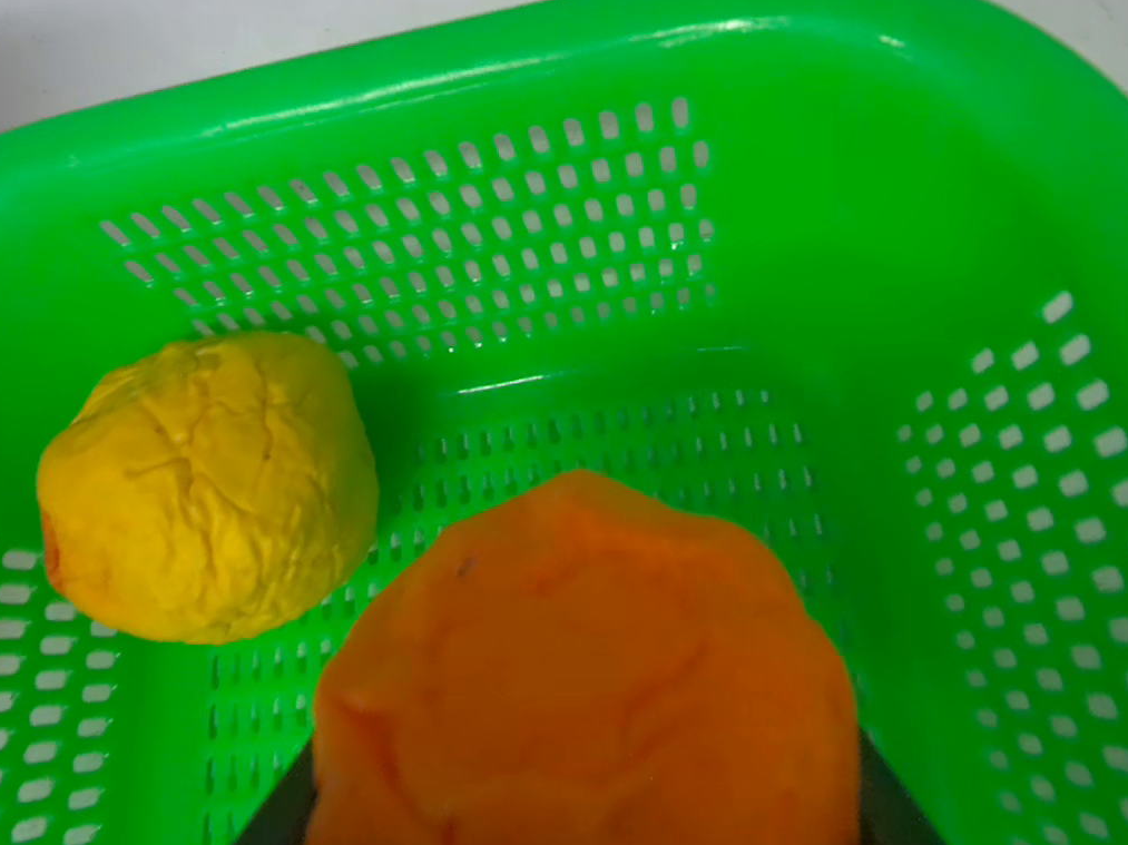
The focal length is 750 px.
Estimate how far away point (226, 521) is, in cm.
15.0
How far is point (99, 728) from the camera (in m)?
0.185
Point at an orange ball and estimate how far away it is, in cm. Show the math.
Position in the image: (586, 734)
Opposite edges: (314, 733), (860, 733)
Size in the image = 860 - 314 = 546 px
Real size ≈ 5.3 cm
Depth = focal length · real size / size in the image = 750 · 5.3 / 546 = 7.3 cm
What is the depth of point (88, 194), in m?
0.154
